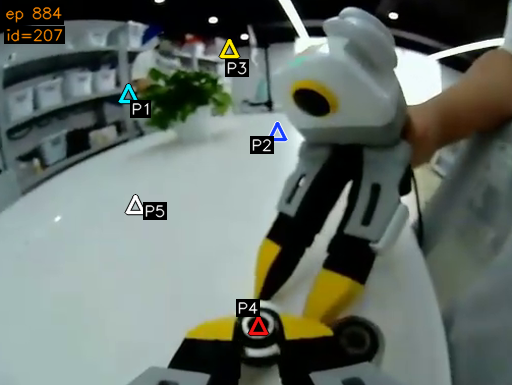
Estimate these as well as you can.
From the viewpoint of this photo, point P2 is 83.0 centimetres away.
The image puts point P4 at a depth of 11.2 centimetres.
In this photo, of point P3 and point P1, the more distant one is point P3.
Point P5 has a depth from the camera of 31.4 centimetres.
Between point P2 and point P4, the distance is 79.0 centimetres.
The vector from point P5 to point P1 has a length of 227.0 centimetres.
